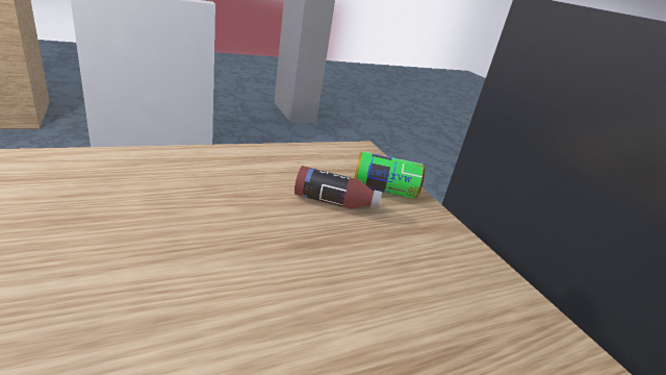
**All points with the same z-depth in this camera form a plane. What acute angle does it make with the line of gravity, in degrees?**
29

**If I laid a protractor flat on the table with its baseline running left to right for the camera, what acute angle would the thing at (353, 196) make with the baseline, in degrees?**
12

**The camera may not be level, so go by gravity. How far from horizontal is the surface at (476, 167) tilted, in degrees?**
90

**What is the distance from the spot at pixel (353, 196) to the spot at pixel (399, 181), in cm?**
10.8

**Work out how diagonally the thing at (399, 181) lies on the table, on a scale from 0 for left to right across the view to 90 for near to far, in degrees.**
9

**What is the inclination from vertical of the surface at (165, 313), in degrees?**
90

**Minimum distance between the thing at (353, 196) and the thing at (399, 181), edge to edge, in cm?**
2.8

